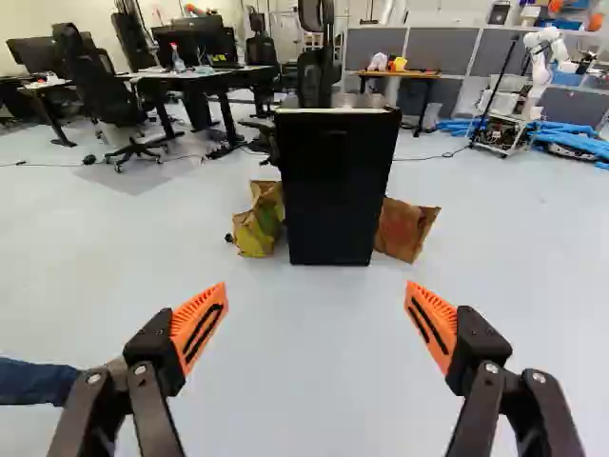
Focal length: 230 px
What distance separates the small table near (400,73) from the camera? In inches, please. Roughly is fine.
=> around 107 inches
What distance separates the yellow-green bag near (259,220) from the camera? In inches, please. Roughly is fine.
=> around 53 inches
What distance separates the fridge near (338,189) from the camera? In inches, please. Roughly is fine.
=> around 40 inches
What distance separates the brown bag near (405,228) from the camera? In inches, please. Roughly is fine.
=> around 52 inches
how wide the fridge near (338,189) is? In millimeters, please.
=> around 450 millimeters
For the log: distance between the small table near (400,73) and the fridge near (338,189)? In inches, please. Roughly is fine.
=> around 104 inches
